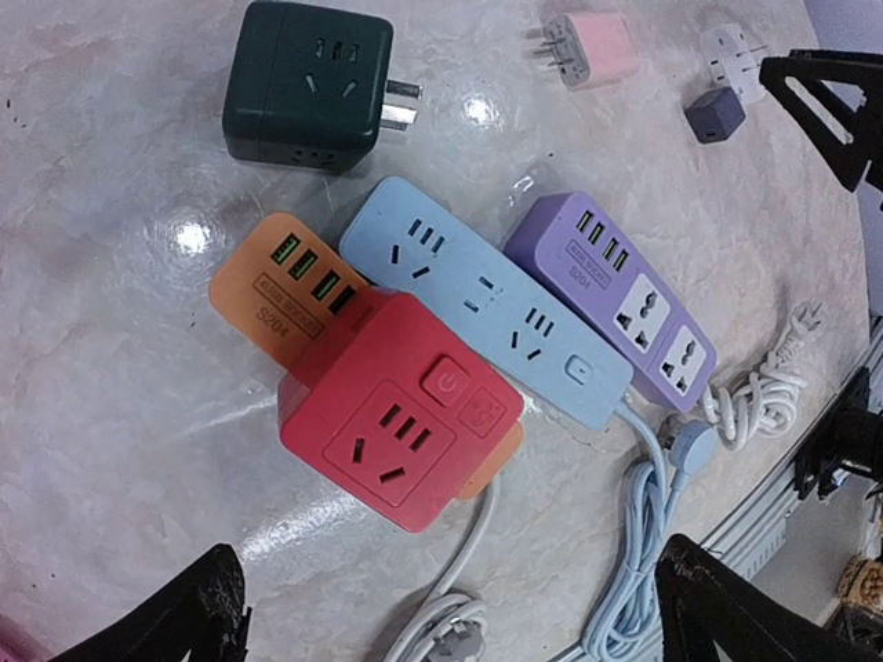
(1) Which side edge of the image is the orange socket strip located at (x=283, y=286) close to, right or left?
Solution: left
(2) Does the left side of the frame lie nearer to the orange socket strip than the right side does?
Solution: yes
